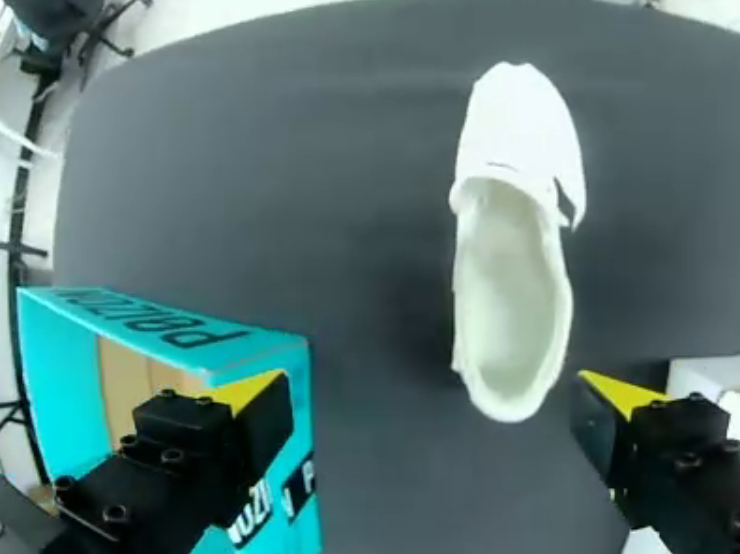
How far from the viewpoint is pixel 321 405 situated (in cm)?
40.1

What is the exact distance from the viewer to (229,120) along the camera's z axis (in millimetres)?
438

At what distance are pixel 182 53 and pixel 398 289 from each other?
47.1 cm

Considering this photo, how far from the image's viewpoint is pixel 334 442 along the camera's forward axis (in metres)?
0.398

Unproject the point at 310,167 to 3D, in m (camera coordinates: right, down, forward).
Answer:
(-0.065, -0.113, 0.401)

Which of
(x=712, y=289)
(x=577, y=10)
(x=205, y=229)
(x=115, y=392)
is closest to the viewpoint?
(x=712, y=289)

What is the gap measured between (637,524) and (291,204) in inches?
15.62

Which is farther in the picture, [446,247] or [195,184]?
[195,184]

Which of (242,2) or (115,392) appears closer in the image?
(115,392)

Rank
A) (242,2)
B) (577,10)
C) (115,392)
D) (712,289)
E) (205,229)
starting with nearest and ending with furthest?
(712,289) → (577,10) → (205,229) → (115,392) → (242,2)

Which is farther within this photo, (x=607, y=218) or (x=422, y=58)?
(x=422, y=58)

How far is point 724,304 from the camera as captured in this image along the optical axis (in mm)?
268

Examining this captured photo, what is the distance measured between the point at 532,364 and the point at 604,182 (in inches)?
7.26

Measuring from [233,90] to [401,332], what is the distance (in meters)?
0.354

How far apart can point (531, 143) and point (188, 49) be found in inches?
19.93

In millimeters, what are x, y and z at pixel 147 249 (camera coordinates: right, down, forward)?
(-310, -28, 484)

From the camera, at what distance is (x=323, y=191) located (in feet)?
1.297

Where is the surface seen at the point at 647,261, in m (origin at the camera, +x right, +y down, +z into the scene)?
(0.250, -0.008, 0.296)

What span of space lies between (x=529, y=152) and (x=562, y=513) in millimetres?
358

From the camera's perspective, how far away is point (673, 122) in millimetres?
280

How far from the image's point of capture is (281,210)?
1.350 ft

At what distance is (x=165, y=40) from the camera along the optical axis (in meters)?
1.525

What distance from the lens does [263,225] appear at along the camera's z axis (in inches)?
16.51
